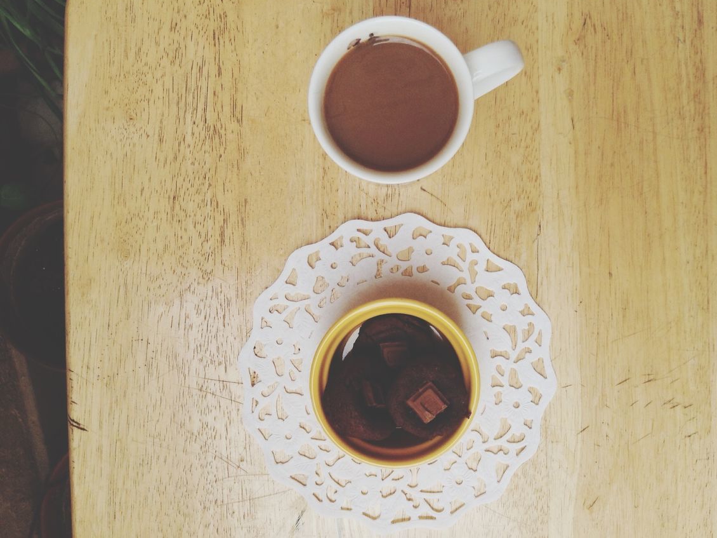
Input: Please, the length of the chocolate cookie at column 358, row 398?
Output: 1.9 inches
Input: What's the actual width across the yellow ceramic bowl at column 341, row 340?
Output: 3.5 inches
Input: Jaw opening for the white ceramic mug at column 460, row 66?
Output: 3.3 inches
